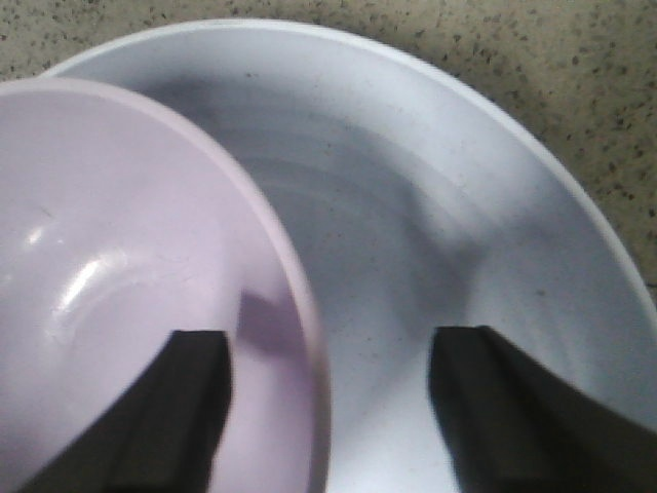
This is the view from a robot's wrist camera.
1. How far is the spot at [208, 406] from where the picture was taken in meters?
0.086 meters
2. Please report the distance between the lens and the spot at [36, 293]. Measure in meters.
0.148 meters
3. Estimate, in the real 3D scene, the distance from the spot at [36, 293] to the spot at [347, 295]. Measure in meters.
0.091 meters
